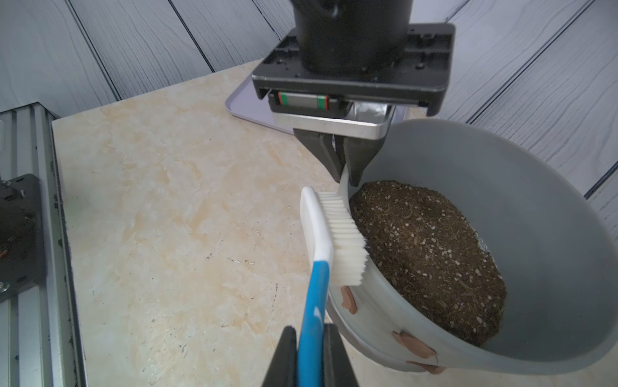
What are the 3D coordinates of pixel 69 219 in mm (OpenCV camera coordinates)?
(-367, 22, 335)

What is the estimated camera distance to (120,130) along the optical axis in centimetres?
43.3

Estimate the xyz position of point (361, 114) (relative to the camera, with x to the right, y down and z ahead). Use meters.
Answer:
(0.028, -0.041, 0.107)

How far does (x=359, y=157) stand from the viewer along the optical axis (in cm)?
14.2

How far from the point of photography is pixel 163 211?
344 mm

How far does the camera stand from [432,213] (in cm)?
23.8

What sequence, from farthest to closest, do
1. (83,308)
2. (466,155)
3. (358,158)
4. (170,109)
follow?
(170,109) > (83,308) > (466,155) > (358,158)

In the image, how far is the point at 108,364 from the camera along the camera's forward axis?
246 mm

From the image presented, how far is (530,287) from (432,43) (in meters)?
0.200

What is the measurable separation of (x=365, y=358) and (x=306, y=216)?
216 mm

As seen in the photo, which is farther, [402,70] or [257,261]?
[257,261]

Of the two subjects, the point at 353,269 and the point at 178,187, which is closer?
the point at 353,269

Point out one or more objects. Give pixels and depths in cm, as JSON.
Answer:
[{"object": "ceramic pot", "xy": [535, 201], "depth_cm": 18.8}, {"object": "marble-look worktop", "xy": [167, 218], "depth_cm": 33.8}, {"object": "blue-handled brush", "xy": [318, 234], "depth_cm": 11.0}]

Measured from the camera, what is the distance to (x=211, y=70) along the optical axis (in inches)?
22.55

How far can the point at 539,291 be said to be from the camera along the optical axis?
0.564ft

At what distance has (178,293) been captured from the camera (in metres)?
0.284

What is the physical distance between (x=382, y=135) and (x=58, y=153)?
57.9 centimetres

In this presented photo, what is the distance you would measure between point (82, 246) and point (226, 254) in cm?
21.1
